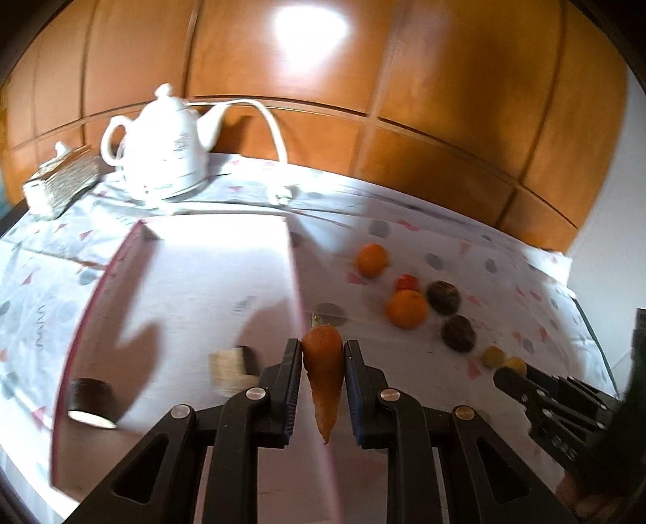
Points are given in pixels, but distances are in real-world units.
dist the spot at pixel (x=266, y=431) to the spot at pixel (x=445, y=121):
53.8 centimeters.
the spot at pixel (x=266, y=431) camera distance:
6.2 centimeters.
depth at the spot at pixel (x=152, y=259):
23.2 centimeters.
